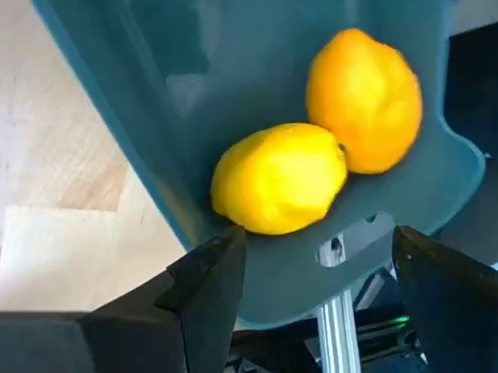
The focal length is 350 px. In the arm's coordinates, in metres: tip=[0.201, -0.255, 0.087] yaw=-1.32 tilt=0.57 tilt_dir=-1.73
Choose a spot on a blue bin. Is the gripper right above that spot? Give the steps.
Blue bin: pixel (190, 57)
Spot straight below the gripper: (252, 170)
Gap right in the picture: about -0.008 m
Gap up in the picture: about 0.040 m
Picture right, in the arm's axes = (cos(yaw), sin(yaw)) = (cos(-1.32), sin(-1.32)) = (0.248, -0.969)
Picture up, in the arm's axes = (-sin(yaw), cos(yaw)) = (0.969, 0.248)
Move = gap right * picture right + gap up * picture up = -0.008 * (0.248, -0.969) + 0.040 * (0.969, 0.248) = (0.037, 0.018) m
New position = tip + move = (0.201, -0.255) + (0.037, 0.018) = (0.238, -0.237) m
Distance to move = sqrt(0.037^2 + 0.018^2) = 0.041 m
Lined up (within 0.02 m)? 0.041 >= 0.02, so no
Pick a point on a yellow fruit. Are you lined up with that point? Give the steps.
Yellow fruit: pixel (281, 169)
Spot straight below the gripper: (252, 170)
Gap right in the picture: about 0.010 m
Gap up in the picture: about 0.000 m
Picture right, in the arm's axes = (cos(yaw), sin(yaw)) = (cos(-1.32), sin(-1.32)) = (0.248, -0.969)
Picture up, in the arm's axes = (-sin(yaw), cos(yaw)) = (0.969, 0.248)
Move = gap right * picture right + gap up * picture up = 0.010 * (0.248, -0.969) + 0.000 * (0.969, 0.248) = (0.002, -0.010) m
New position = tip + move = (0.201, -0.255) + (0.002, -0.010) = (0.203, -0.265) m
Distance to move = sqrt(0.002^2 + (-0.010)^2) = 0.010 m
Lined up (within 0.02 m)? 0.010 < 0.02, so yes
